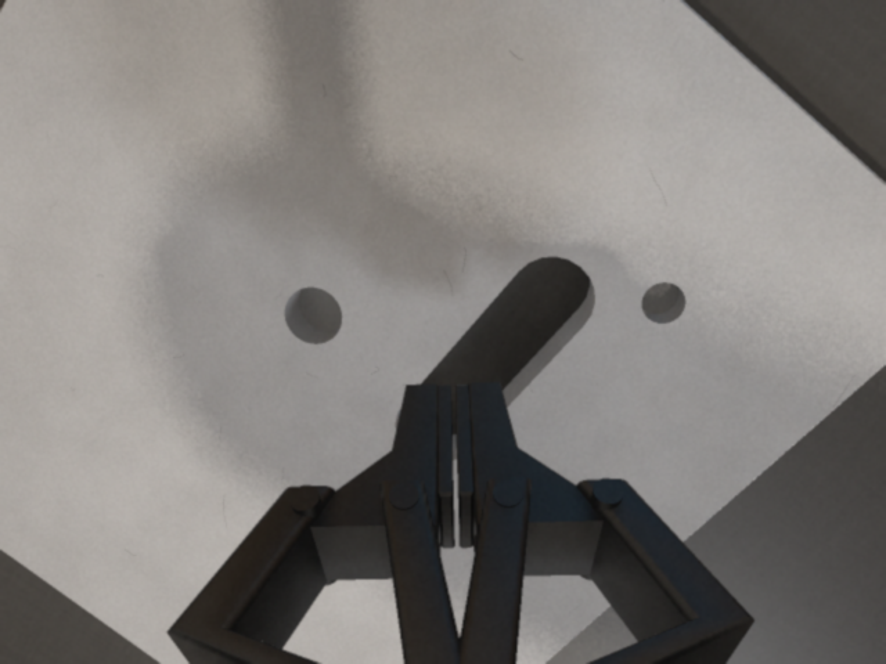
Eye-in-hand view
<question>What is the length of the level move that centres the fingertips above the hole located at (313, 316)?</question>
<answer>1.4 inches.</answer>
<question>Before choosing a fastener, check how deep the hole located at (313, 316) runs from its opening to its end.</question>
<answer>0.4 inches.</answer>
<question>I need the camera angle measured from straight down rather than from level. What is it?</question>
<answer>19 deg.</answer>
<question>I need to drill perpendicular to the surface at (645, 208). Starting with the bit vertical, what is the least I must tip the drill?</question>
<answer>0 deg.</answer>
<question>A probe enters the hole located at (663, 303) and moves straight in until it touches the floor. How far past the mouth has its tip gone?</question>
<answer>0.3 inches.</answer>
